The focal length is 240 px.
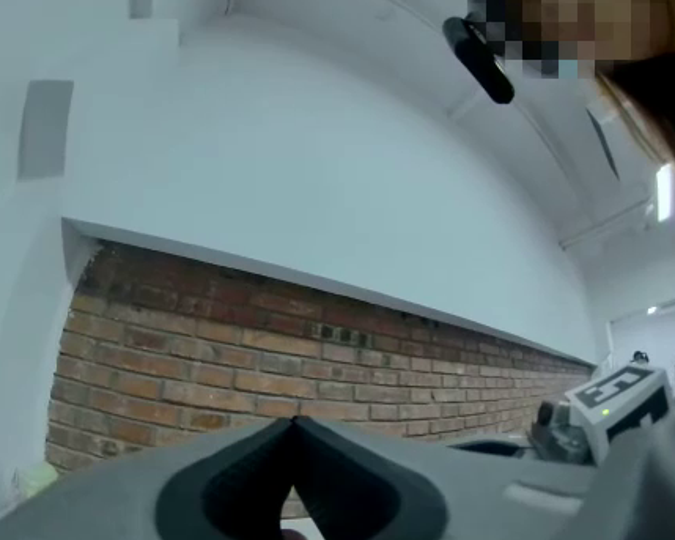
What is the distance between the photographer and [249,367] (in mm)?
559

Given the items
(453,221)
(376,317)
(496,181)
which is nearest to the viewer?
(376,317)

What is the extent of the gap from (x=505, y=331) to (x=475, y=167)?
120.2 centimetres

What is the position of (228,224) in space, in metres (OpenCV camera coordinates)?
(-0.252, -0.114, 0.523)

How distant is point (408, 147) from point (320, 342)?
3.377 feet

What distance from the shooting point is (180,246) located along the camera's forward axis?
471 mm

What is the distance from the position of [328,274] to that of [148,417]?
1.905ft

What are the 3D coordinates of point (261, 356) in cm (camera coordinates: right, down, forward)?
(-20.1, 23.3, 58.7)

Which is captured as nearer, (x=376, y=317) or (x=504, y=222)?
(x=376, y=317)

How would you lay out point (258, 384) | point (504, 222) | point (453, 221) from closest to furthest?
point (258, 384)
point (453, 221)
point (504, 222)

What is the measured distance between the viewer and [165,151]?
504mm

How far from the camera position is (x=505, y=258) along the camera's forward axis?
131.1cm

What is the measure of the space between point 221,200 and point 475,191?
4.878 feet

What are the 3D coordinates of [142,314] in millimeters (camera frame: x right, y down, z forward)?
(-490, 99, 468)

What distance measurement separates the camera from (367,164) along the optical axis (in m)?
0.892

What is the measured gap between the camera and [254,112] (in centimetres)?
71.5

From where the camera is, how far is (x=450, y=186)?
1.223m

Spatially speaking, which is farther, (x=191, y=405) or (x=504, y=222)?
(x=504, y=222)

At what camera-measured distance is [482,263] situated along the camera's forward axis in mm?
1101

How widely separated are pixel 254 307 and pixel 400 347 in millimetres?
542

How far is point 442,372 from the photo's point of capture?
0.915m

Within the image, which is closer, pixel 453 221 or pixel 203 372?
pixel 203 372

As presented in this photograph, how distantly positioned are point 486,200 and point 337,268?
137.2 centimetres
